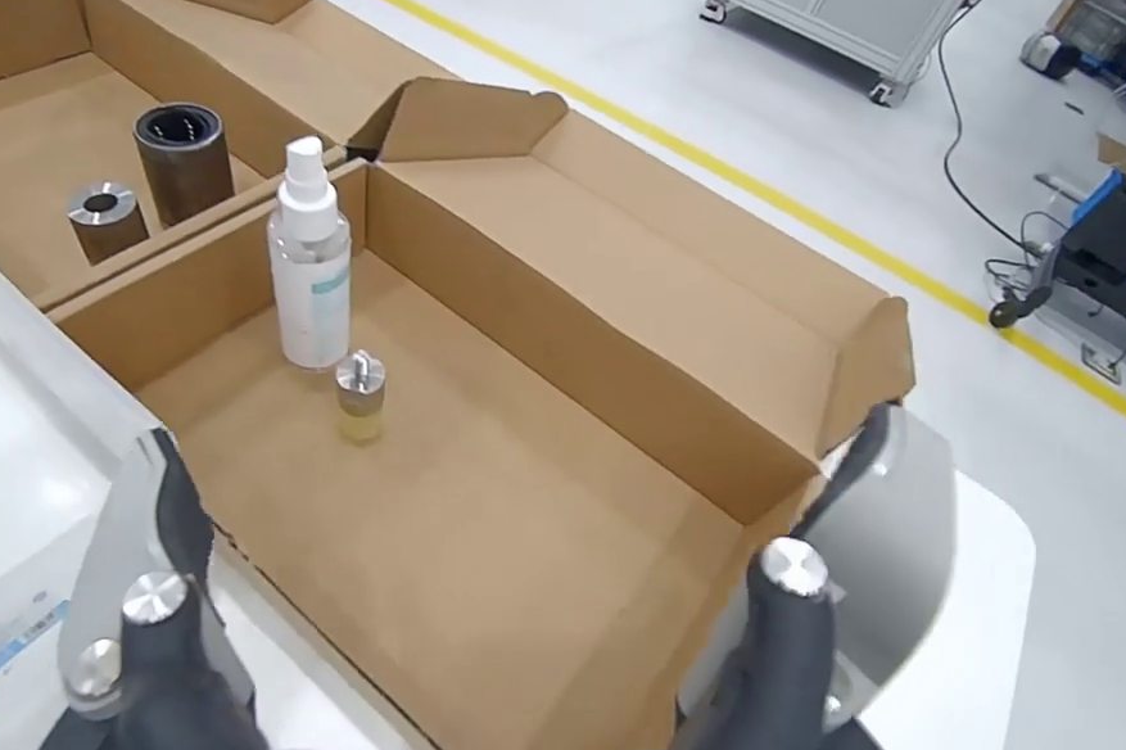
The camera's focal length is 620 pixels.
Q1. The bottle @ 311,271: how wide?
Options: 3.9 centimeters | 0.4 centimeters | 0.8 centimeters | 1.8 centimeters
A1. 3.9 centimeters

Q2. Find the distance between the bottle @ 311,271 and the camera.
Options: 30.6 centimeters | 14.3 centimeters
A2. 30.6 centimeters

